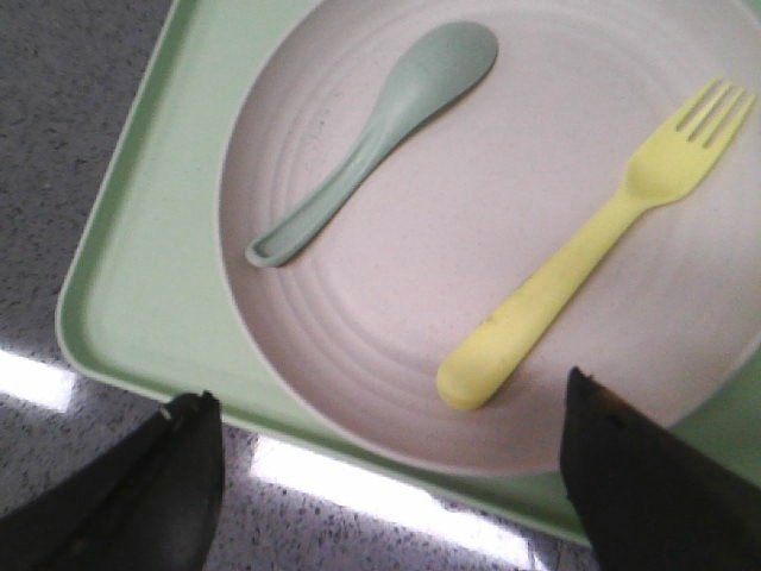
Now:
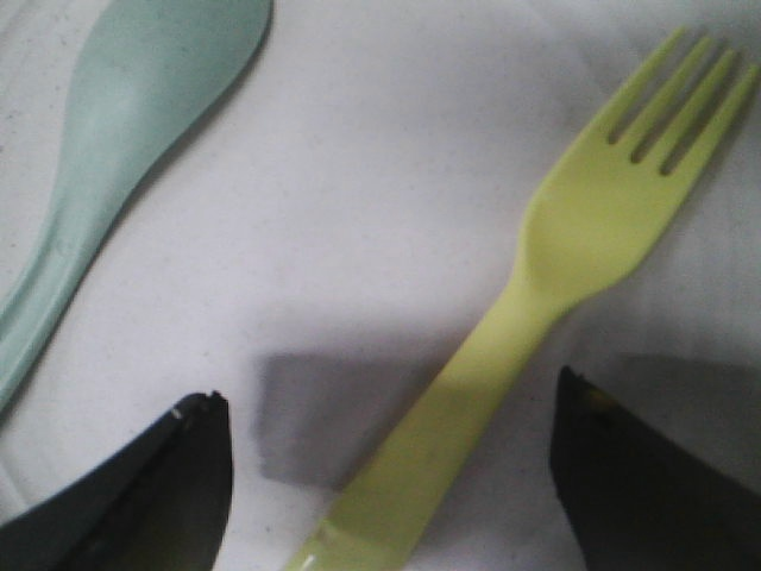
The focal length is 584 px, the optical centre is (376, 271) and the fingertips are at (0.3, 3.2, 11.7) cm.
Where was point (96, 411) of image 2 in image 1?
[356, 252]
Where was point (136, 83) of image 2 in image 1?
[427, 77]
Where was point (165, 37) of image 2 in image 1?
[448, 57]
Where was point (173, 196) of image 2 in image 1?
[425, 142]
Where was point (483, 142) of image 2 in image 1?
[606, 128]
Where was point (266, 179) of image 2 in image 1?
[480, 136]
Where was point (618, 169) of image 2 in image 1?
[680, 144]
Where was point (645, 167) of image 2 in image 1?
[695, 144]
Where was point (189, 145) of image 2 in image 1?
[441, 115]
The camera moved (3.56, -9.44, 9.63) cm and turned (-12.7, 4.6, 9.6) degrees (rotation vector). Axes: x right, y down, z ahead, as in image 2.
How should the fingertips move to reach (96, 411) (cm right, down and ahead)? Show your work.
Match in image 1: (356, 252)
Lens distortion: small
Corrected for the turn = (356, 252) rotated by (12.7, -4.6, -9.6) degrees = (293, 127)
Parallax in y = 127 − 411 = -284 px
Pixels from centre = 127 − 271 = -144 px
Depth = (focal length × move down − pixels from centre × move ahead) ÷ parallax = (584 × (-9.44) − (-144) × 9.63) ÷ (-284) = (-5512.96 − (-1386.72)) ÷ (-284) = -4126.24 ÷ (-284) = 14.5 cm
Right of the camera = (x − centre x) × depth ÷ focal length = (96 − 376) × 14.5 ÷ 584 = -7.0 cm
Down from the camera = (y − centre y) × depth ÷ focal length = (411 − 271) × 14.5 ÷ 584 = 3.5 cm
From the fingertips = (right, down, depth) − fingertips = (-7.0, 3.5, 14.5) − (0.3, 3.2, 11.7) = (-7.3, 0.3, 2.8) cm
Would closing now pinch that exact spot? no
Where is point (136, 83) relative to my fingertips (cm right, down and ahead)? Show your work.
Match in image 1: (427, 77)
Lens distortion: small
Corrected for the turn = (427, 77) rotated by (12.7, -4.6, -9.6) degrees = (335, -83)
Parallax in x = 335 − 136 = 199 px
Pixels from centre = 335 − 376 = -41 px
Depth = (focal length × move right − pixels from centre × move ahead) ÷ parallax = (584 × 3.56 − (-41) × 9.63) ÷ 199 = (2079.04 − (-394.83)) ÷ 199 = 2473.87 ÷ 199 = 12.4 cm
Right of the camera = (x − centre x) × depth ÷ focal length = (136 − 376) × 12.4 ÷ 584 = -5.1 cm
Down from the camera = (y − centre y) × depth ÷ focal length = (83 − 271) × 12.4 ÷ 584 = -4.0 cm
From the fingertips = (right, down, depth) − fingertips = (-5.1, -4.0, 12.4) − (0.3, 3.2, 11.7) = (-5.4, -7.2, 0.7) cm
Would closing now pinch that exact spot? no
